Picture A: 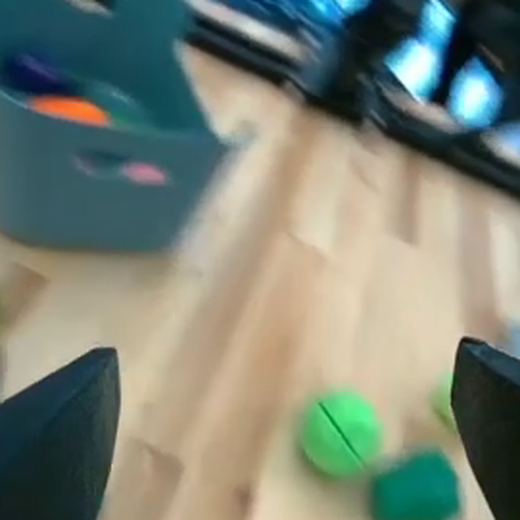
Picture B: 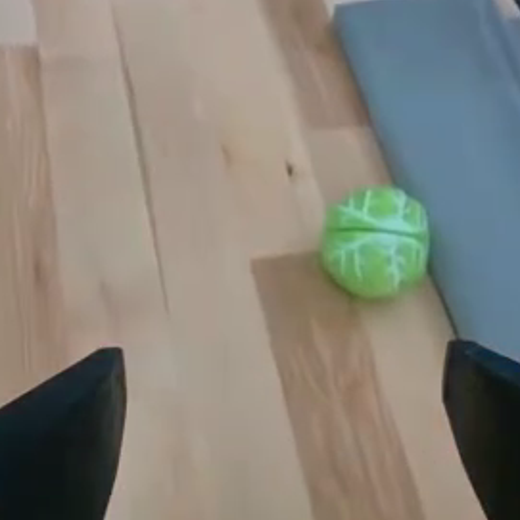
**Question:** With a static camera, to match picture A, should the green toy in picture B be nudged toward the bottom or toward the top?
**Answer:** toward the bottom

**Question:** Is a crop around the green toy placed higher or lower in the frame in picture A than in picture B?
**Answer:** lower

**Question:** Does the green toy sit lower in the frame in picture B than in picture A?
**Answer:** no

